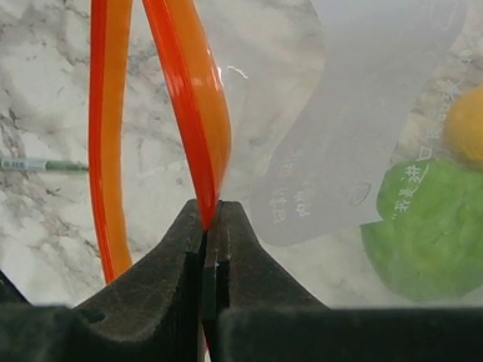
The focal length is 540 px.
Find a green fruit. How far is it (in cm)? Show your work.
Pixel: (434, 245)
Endpoints: (407, 297), (465, 167)
Apparent span = √((465 − 407)² + (297 − 167)²) = 142 px
Actual span ≈ 8.0 cm
Distance from the camera = focal length × actual span / apparent span = 540 × 8.0 / 142 = 30.4 cm
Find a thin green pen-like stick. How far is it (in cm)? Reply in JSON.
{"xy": [1, 164], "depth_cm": 46.3}
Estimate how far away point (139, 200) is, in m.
0.402
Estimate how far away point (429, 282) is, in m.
0.293
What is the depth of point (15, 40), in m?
0.497
